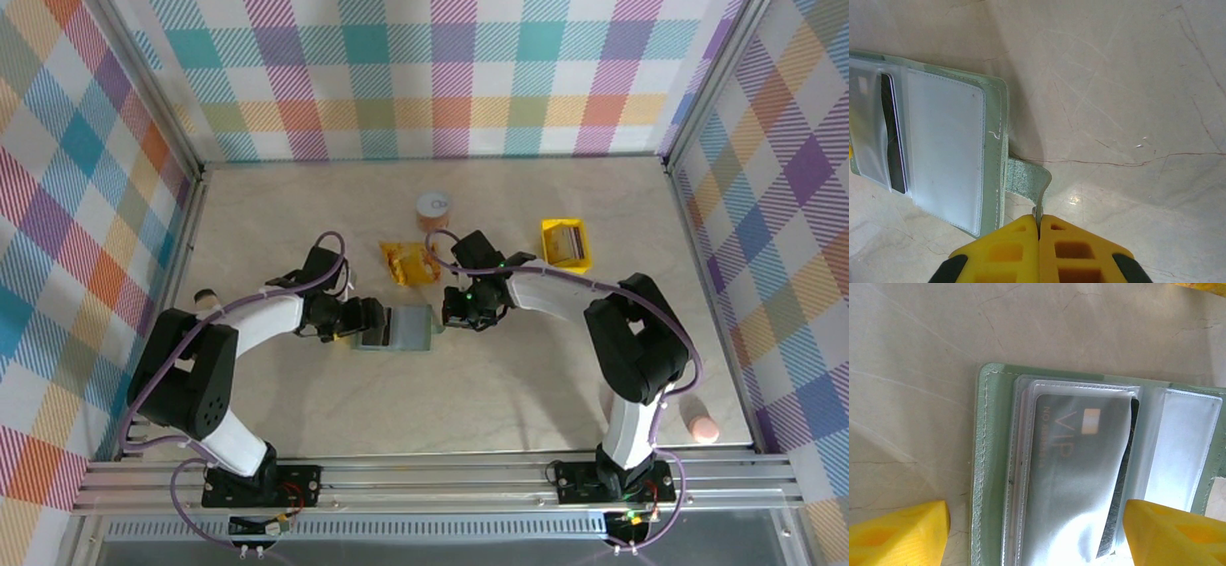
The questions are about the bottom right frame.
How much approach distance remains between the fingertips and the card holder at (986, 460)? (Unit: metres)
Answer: 0.009 m
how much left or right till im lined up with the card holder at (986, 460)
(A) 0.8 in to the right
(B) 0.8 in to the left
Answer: B
